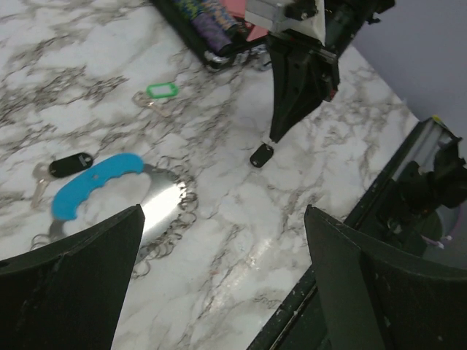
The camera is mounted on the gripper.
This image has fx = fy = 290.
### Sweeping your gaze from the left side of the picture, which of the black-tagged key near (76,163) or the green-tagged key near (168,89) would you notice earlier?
the black-tagged key

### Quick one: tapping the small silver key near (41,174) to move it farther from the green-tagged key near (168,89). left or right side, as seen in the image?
right

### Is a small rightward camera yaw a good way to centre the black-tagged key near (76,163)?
no

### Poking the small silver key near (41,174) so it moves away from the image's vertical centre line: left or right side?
right

